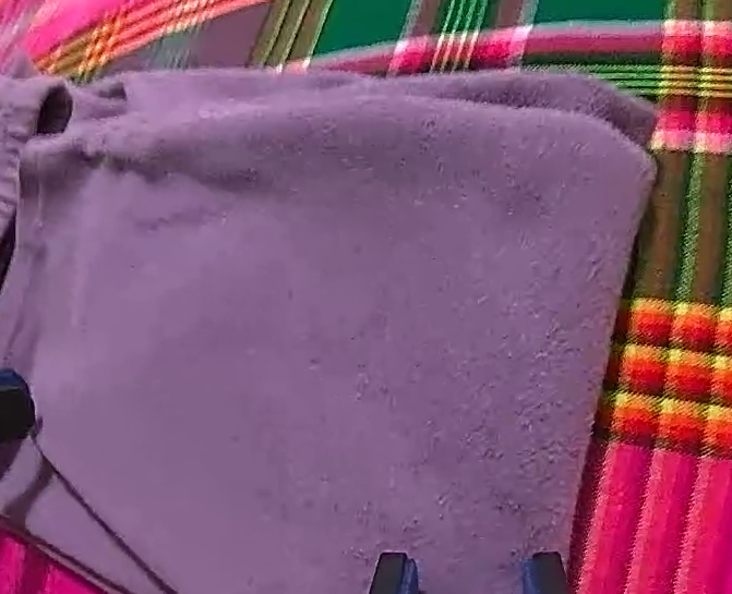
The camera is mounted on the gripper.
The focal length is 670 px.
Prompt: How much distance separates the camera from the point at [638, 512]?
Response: ~13.2 cm

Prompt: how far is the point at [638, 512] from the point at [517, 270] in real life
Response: ~6.0 cm

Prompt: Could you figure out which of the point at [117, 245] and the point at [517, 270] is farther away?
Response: The point at [117, 245]

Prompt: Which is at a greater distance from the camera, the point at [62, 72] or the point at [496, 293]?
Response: The point at [62, 72]

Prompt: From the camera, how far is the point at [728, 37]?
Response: ~15.3 cm

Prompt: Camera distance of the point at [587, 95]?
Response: ~14.8 cm

